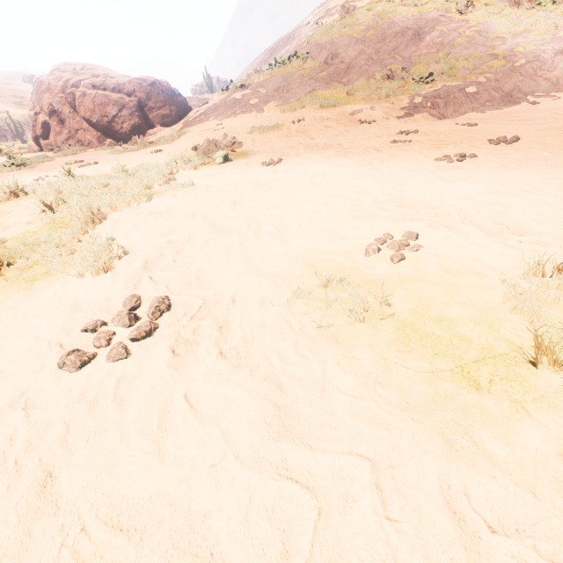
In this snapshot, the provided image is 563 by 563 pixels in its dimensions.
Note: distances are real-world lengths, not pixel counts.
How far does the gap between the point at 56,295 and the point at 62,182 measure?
19.0 ft

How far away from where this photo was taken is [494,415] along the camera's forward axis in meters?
1.12

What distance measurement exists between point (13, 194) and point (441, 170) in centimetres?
846

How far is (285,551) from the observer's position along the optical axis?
846 millimetres

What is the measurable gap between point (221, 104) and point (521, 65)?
44.6ft

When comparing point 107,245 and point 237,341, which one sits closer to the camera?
point 237,341

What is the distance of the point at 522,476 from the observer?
91 cm

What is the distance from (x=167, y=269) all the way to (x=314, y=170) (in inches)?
162

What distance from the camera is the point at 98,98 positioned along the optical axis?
1585 centimetres

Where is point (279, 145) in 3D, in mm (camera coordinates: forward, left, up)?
(8523, 67, 4115)

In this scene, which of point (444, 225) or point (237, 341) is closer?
point (237, 341)

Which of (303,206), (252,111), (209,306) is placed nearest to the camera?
(209,306)

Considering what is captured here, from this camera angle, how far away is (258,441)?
45.5 inches

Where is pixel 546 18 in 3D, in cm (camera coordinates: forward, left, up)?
(1368, -1289, 1280)

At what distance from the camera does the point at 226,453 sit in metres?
1.10

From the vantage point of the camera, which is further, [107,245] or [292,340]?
[107,245]

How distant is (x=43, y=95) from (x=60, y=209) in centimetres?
1937

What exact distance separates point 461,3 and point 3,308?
78.1ft

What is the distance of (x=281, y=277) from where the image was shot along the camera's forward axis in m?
2.26

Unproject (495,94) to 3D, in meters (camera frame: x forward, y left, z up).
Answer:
(11.45, -8.72, 7.61)

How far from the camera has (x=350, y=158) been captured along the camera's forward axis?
20.5 feet

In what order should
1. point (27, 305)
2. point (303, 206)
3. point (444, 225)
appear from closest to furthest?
point (27, 305) < point (444, 225) < point (303, 206)

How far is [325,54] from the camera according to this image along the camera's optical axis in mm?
14781
